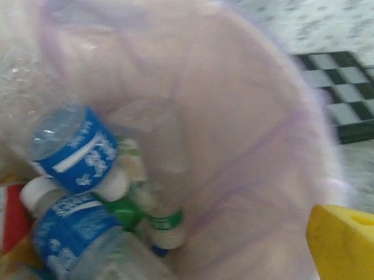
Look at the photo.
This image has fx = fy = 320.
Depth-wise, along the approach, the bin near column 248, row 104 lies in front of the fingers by 14 centimeters.
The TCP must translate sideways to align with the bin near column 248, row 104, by 7 centimeters to the right.
